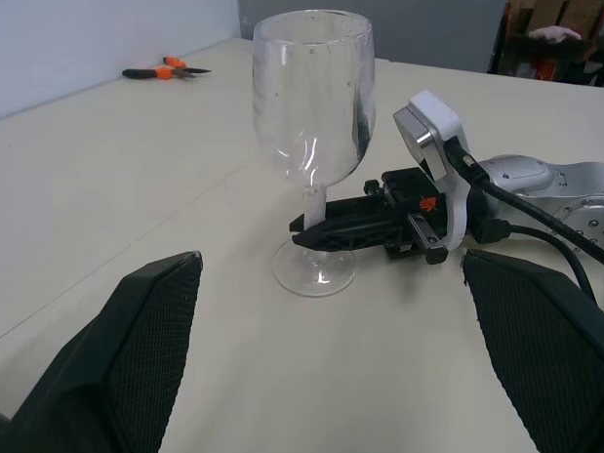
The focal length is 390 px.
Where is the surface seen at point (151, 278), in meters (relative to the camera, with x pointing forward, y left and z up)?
(0.077, 0.030, -0.010)

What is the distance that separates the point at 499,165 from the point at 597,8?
55.38 inches

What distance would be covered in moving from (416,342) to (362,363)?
3.9cm

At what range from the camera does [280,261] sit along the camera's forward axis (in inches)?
12.10

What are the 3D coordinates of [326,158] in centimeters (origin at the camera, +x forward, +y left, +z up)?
(21.8, -1.4, 3.9)

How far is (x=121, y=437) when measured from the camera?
61 millimetres

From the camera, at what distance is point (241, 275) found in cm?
29.5

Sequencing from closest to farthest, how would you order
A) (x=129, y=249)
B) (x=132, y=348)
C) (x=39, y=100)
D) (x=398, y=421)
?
(x=132, y=348) → (x=398, y=421) → (x=129, y=249) → (x=39, y=100)

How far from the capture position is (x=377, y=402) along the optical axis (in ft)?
0.716

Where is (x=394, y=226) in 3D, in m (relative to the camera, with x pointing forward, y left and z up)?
(0.273, -0.066, 0.000)

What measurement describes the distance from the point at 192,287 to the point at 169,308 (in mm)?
16

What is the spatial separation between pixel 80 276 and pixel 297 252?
17.0 centimetres

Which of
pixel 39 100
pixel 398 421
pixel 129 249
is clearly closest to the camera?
pixel 398 421

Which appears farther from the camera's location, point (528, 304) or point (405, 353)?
point (405, 353)

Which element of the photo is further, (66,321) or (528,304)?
(66,321)

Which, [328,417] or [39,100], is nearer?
[328,417]

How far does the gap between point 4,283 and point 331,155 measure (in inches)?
10.60

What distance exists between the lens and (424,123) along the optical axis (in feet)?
0.754

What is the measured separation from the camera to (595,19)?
1238 millimetres

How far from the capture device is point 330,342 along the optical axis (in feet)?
0.818

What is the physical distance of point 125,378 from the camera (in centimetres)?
6.2

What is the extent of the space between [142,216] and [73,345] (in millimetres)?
313

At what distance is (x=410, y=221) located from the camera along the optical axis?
0.264 meters
